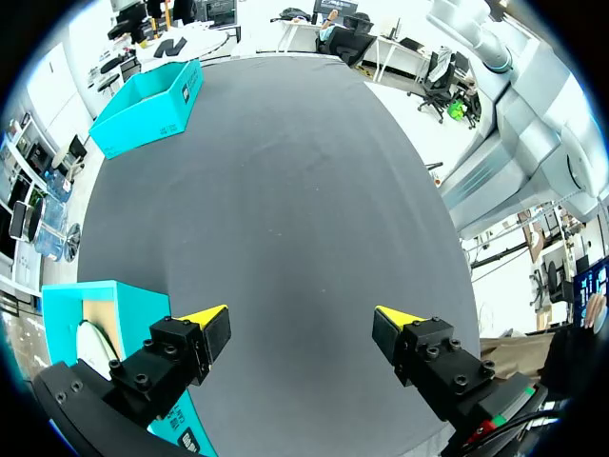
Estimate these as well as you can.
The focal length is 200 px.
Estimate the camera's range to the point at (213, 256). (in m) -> 0.322m
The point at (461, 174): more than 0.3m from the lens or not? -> Yep
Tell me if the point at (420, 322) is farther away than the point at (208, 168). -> Nope
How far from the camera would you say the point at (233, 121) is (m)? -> 0.454m
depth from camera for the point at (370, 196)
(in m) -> 0.409m
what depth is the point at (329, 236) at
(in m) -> 0.362m
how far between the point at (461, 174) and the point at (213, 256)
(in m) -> 0.884m
